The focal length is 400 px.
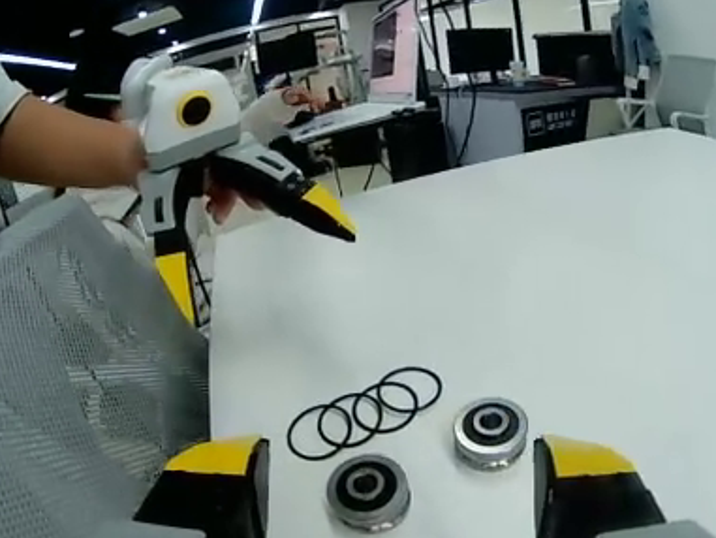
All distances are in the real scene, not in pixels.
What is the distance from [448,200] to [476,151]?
1.883 metres

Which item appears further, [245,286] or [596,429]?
[245,286]

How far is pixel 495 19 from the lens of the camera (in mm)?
3391

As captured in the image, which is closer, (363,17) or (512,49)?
(512,49)

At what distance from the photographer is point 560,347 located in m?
0.260

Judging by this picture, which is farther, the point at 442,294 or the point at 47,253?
the point at 442,294

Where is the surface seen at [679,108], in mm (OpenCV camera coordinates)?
(1779, -893, 1556)

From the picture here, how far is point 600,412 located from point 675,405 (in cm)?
5.5

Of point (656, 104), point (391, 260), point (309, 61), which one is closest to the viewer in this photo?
point (391, 260)

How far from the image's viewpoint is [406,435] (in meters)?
0.225

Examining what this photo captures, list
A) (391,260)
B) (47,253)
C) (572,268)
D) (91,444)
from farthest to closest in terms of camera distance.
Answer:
1. (391,260)
2. (572,268)
3. (47,253)
4. (91,444)

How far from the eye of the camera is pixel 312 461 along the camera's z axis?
219 millimetres

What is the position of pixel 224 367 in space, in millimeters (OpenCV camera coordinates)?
(-113, 83, 316)

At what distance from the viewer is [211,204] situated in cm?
33.2

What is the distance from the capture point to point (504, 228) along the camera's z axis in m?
0.449

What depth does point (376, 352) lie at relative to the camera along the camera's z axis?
30.2cm

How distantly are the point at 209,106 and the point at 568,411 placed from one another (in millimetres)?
315

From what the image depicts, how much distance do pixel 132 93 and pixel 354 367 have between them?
0.858 ft

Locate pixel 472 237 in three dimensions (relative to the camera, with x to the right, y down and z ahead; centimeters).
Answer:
(13.1, -3.5, 44.2)

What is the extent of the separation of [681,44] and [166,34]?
515.3 cm

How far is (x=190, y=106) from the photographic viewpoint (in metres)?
0.247

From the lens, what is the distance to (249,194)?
1.006ft

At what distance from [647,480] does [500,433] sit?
0.298 feet
